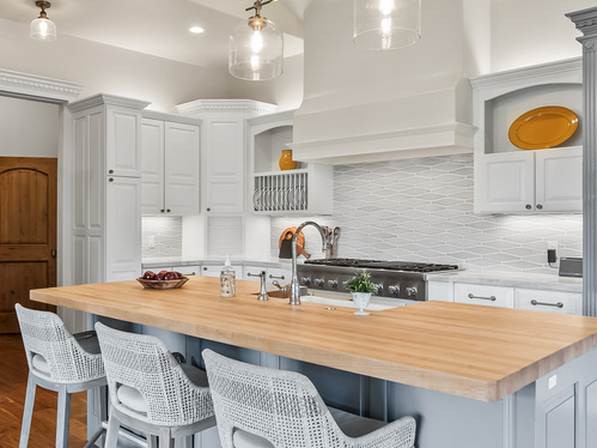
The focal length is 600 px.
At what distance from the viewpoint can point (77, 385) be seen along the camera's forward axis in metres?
2.58

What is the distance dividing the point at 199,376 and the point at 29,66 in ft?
12.4

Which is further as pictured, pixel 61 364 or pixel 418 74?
pixel 418 74

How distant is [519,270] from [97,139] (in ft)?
11.8

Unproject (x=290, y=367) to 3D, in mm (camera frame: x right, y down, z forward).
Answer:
(-37, 538, 2244)

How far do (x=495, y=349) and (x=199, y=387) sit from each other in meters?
1.02

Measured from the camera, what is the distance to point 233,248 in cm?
624

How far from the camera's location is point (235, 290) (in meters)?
3.00

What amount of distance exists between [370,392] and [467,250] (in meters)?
2.97

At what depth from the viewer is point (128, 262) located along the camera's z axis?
5.19 metres

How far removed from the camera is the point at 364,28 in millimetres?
2302

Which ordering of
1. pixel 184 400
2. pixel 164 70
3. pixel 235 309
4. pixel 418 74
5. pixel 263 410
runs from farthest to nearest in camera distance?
pixel 164 70, pixel 418 74, pixel 235 309, pixel 184 400, pixel 263 410

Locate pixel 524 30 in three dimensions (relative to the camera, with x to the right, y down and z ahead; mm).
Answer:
(1633, -1407, 4570)

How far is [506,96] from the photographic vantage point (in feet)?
15.1

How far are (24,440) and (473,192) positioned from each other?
3.52 metres

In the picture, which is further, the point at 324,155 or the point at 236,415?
the point at 324,155

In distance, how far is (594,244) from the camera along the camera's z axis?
11.7 feet

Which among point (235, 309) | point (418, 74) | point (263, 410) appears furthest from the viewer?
point (418, 74)

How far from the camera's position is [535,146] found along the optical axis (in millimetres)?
4353

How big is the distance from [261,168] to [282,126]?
1.66 ft

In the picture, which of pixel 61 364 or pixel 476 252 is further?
pixel 476 252

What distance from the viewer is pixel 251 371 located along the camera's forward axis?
1640 mm

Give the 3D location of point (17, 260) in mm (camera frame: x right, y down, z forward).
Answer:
(-3210, 416, 6579)
